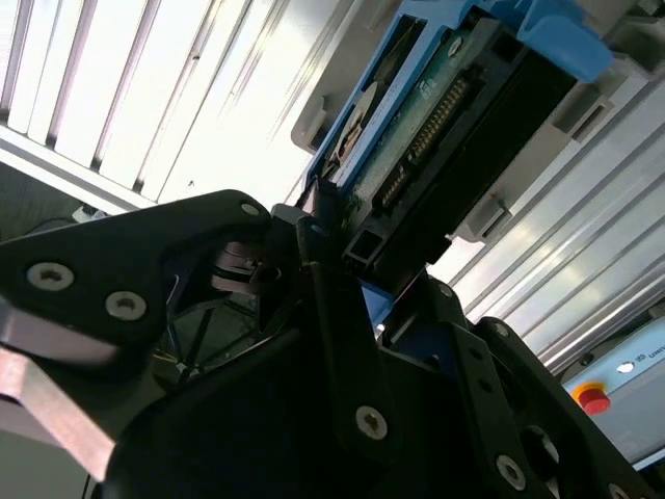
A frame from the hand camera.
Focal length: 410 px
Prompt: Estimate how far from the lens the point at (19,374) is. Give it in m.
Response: Roughly 0.066 metres.

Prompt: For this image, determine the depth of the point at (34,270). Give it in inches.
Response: Roughly 2.7 inches.

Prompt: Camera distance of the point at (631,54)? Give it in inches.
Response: Roughly 11.4 inches.

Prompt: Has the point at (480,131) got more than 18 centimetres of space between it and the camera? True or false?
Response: False.

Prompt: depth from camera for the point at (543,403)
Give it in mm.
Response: Roughly 103 millimetres.

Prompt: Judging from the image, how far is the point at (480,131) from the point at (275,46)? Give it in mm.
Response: Roughly 265 millimetres.

